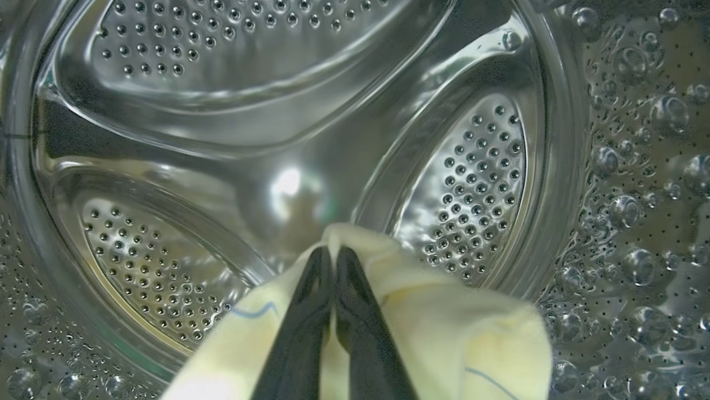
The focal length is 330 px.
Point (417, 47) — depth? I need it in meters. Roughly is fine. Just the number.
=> 0.28
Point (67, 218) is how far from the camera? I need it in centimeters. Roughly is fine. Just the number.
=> 27
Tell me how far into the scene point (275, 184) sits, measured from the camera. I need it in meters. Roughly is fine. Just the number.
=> 0.29
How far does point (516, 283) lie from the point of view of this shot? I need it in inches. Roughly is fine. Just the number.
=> 12
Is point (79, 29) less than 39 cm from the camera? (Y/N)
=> Y
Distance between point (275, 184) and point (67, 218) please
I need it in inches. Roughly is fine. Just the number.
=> 8
